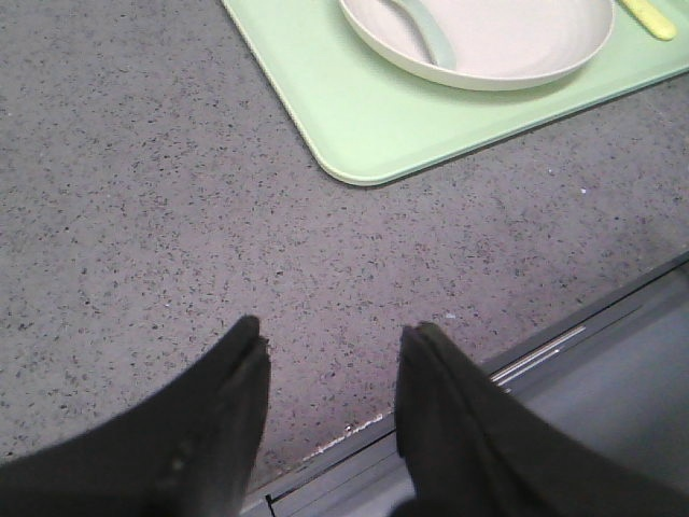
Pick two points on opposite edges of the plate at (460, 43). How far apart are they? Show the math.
Actual span ≈ 17.3 cm
Edge pixels: (369, 45), (603, 45)
Span in pixels = 603 - 369 = 234 px
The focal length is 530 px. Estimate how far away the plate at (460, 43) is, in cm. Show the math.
Depth = focal length × actual span / span in pixels = 530 × 17.3 / 234 = 39.2 cm
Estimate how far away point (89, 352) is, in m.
0.275
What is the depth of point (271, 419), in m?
0.264
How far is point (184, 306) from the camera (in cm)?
29.3
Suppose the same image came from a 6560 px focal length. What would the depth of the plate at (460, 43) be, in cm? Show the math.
Depth = focal length × actual span / span in pixels = 6560 × 17.3 / 234 = 485.0 cm
